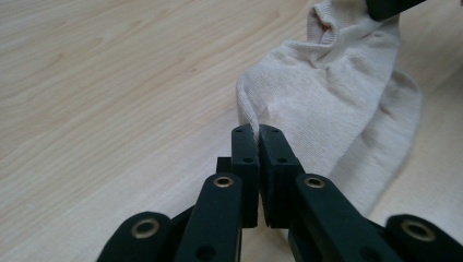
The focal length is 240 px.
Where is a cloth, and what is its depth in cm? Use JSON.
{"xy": [325, 90], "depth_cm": 16.8}
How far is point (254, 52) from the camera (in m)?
0.238
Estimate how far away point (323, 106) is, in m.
0.159
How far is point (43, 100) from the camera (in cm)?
21.1
